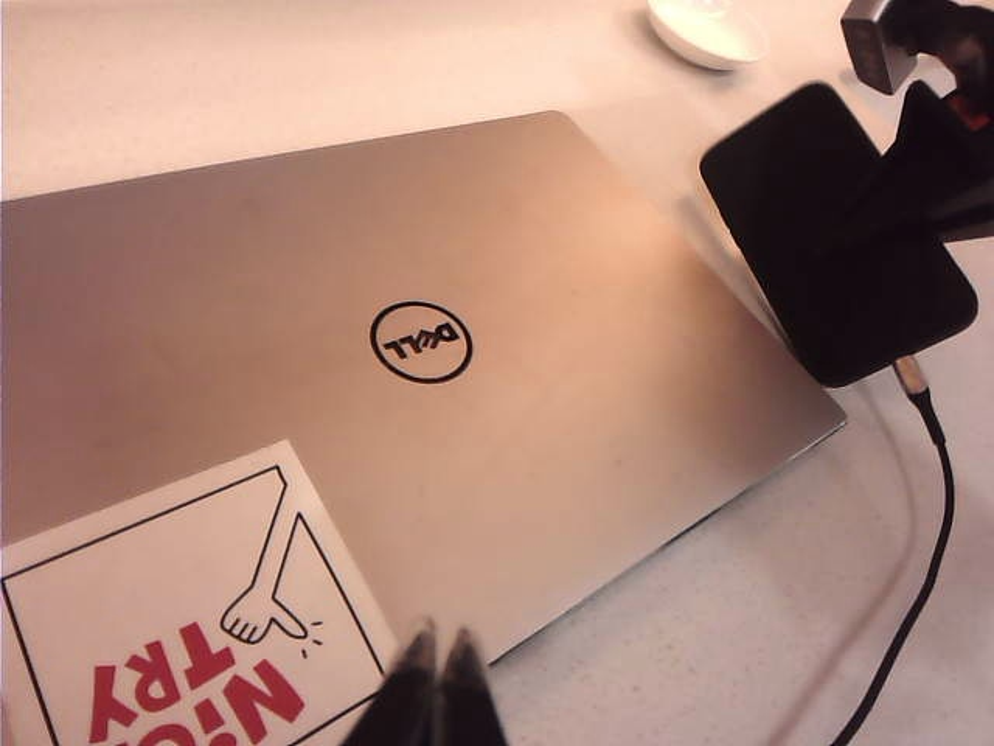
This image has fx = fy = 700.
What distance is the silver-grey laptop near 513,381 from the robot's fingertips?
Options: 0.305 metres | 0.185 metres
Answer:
0.185 metres
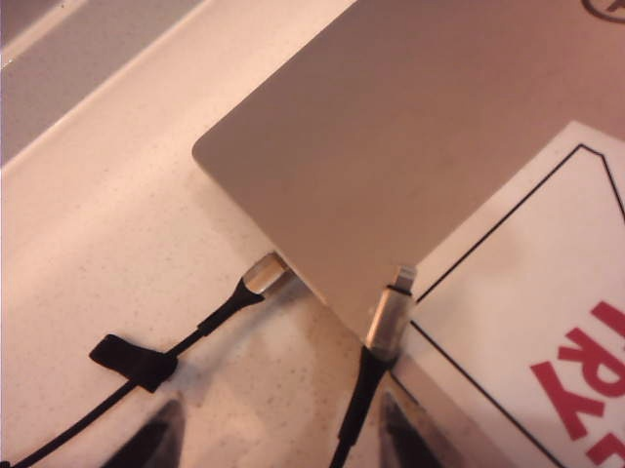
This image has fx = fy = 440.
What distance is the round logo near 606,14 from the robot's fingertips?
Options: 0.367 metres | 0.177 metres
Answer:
0.177 metres
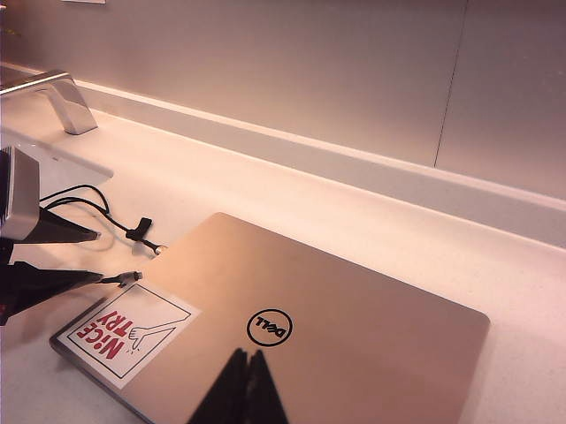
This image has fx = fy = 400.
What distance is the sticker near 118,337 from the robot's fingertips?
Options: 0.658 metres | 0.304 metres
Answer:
0.304 metres
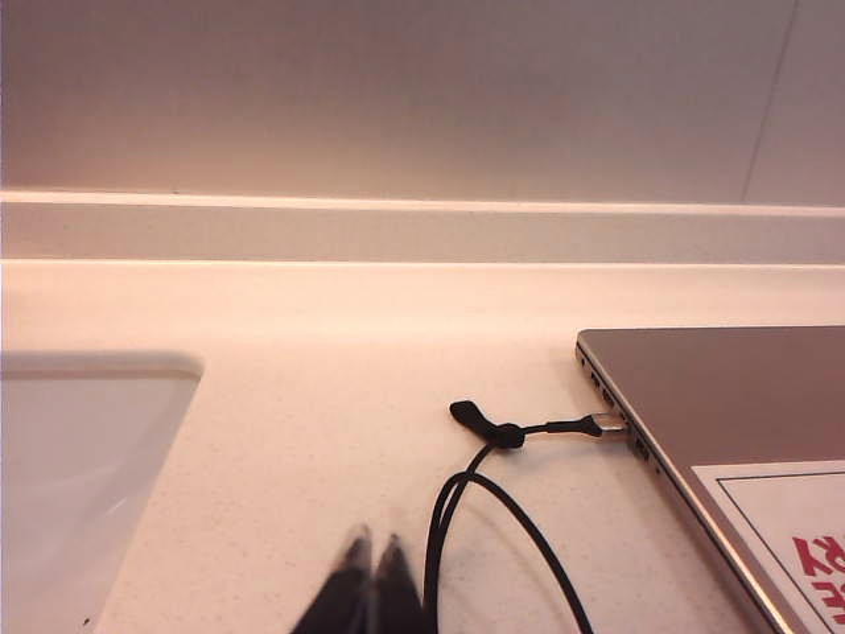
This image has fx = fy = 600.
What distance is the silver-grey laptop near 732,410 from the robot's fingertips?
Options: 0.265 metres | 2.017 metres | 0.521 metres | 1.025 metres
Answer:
0.265 metres
